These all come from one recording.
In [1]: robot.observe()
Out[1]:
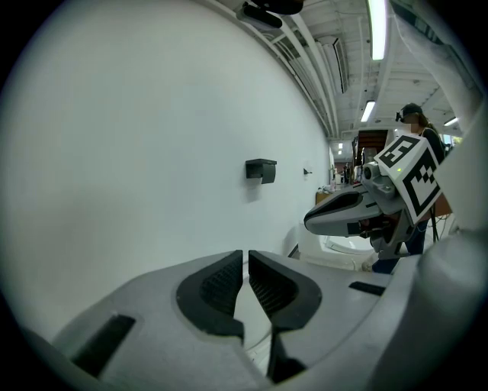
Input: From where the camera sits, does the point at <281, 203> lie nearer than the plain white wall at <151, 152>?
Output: No.
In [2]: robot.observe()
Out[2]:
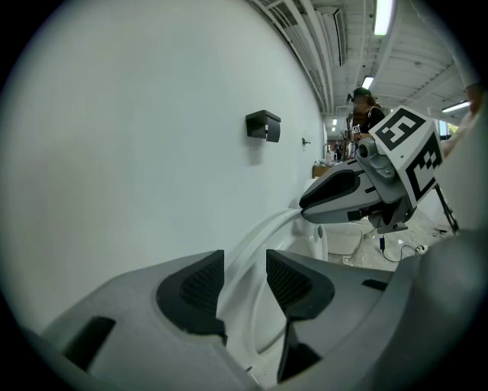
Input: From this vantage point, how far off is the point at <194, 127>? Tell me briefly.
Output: Its depth is about 31.9 centimetres.
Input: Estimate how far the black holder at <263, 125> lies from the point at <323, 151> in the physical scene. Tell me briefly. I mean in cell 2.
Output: That's roughly 490.1 centimetres.
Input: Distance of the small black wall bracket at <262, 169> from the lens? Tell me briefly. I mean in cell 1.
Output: Close to 57.3 centimetres.
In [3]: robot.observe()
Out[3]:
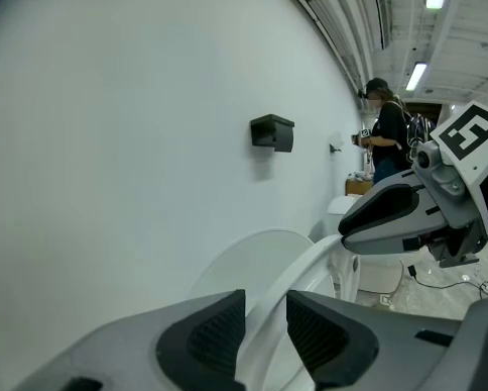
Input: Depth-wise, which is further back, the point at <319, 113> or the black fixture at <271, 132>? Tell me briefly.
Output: the point at <319, 113>
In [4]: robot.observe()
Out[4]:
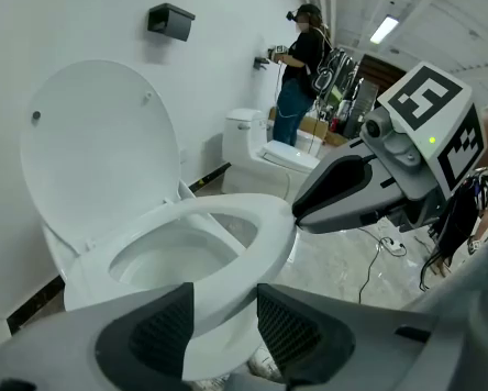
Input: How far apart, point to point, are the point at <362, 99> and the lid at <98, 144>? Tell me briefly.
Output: ~540.4 centimetres
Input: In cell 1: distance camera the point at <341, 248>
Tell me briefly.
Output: It's roughly 70.4 centimetres from the lens.
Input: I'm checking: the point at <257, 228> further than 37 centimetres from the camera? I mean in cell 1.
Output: Yes.
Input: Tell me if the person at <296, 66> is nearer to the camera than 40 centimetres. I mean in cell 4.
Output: No.
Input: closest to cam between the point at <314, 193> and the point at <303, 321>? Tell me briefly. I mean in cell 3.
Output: Looks like the point at <303, 321>.
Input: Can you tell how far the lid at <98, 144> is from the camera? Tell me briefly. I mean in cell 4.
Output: It's about 27.3 centimetres away.
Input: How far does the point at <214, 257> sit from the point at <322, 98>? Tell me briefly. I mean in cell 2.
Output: ~426.3 centimetres
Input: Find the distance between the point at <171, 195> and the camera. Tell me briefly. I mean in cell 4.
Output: About 47.7 centimetres.
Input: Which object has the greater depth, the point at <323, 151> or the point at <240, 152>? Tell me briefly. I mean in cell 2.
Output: The farther one is the point at <323, 151>.
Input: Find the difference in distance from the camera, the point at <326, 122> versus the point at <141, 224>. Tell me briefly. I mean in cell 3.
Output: 87.4 centimetres.
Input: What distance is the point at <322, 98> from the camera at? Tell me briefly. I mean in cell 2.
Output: 233.3 centimetres or so.
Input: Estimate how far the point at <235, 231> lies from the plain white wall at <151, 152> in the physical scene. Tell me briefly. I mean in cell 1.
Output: About 51.6 centimetres, straight-line.
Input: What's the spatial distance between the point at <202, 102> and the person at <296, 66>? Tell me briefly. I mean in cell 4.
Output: Somewhere around 78.1 centimetres.
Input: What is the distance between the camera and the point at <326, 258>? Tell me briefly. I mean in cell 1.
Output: Around 79.2 centimetres.
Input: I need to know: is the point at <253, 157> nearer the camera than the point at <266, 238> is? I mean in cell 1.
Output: Yes.
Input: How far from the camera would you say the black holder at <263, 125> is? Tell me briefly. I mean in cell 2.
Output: Depth: 45.2 centimetres.
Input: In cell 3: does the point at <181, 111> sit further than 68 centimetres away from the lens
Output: No.
